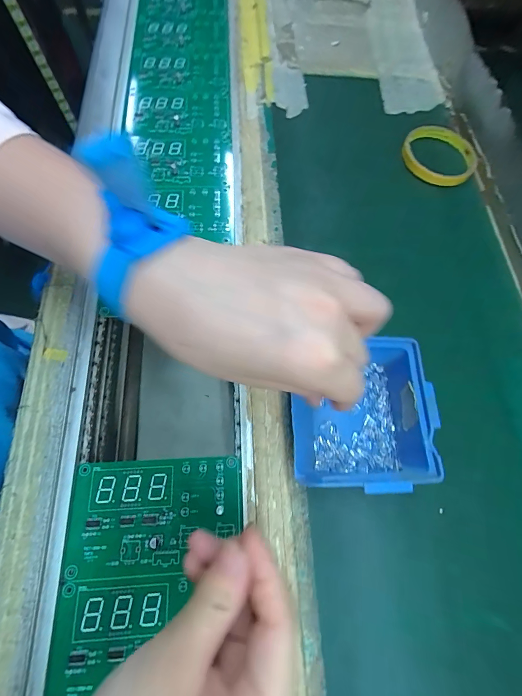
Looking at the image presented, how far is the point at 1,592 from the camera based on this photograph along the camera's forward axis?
0.212 metres

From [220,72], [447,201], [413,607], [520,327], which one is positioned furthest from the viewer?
[220,72]

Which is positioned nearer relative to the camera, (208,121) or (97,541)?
(97,541)

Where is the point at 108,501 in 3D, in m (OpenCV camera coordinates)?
(-0.115, 0.116, 0.244)

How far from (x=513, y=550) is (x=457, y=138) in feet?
1.378

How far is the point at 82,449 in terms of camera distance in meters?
0.258

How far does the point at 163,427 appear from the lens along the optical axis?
0.371m

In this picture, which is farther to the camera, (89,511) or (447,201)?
(447,201)

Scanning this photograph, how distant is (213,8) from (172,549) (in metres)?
0.742

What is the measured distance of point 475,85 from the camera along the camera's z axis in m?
0.366

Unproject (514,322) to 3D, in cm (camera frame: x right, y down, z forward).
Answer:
(24.3, -2.4, 31.0)

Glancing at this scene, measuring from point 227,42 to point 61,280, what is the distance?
44.5 centimetres

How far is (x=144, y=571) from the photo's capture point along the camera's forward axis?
0.751 feet

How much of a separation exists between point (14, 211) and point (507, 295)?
1.365ft

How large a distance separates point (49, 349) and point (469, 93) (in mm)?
517

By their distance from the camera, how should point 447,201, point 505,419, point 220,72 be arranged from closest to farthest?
point 505,419
point 447,201
point 220,72

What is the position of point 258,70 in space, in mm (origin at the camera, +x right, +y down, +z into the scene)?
(-4, -363, 423)

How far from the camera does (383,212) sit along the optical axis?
1.314 feet

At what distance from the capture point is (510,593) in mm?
225

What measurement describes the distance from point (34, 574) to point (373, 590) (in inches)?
9.13

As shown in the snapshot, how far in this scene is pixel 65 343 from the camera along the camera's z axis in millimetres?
275

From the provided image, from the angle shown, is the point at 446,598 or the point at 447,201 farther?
the point at 447,201

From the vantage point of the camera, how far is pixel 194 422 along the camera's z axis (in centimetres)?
37.8
